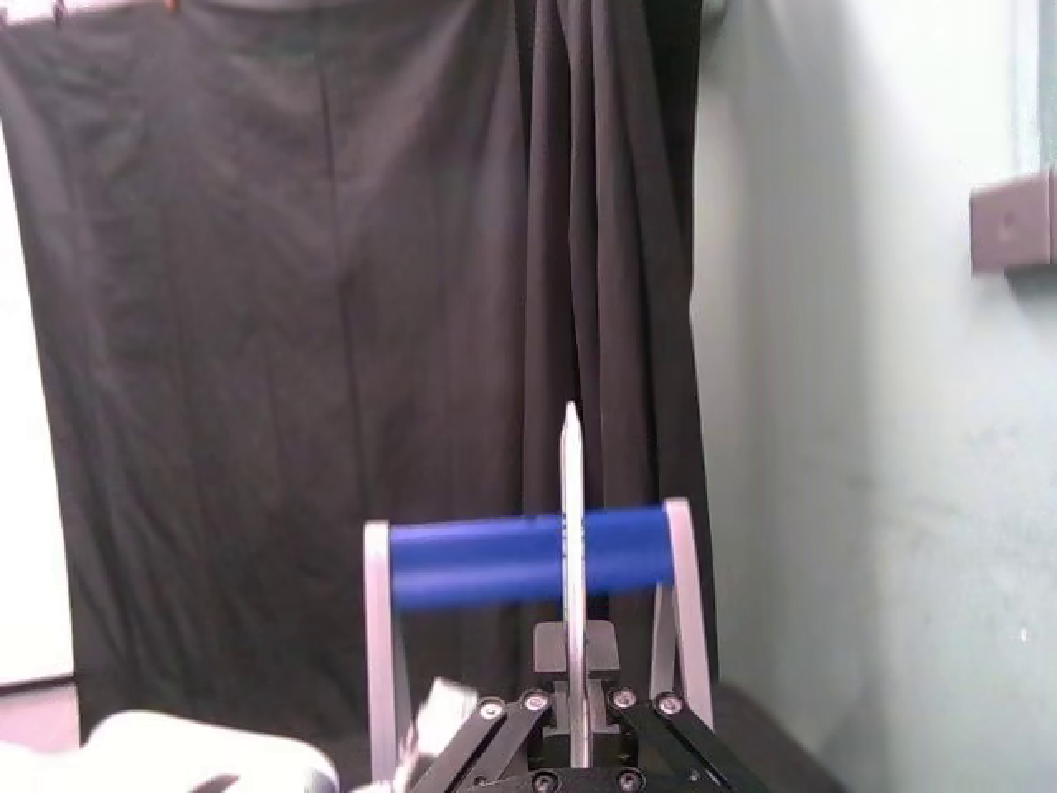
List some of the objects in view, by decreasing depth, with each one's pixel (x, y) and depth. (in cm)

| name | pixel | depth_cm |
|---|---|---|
| black curtain | [299, 276] | 128.5 |
| brown wall box | [1013, 223] | 65.3 |
| blue chair | [425, 567] | 58.2 |

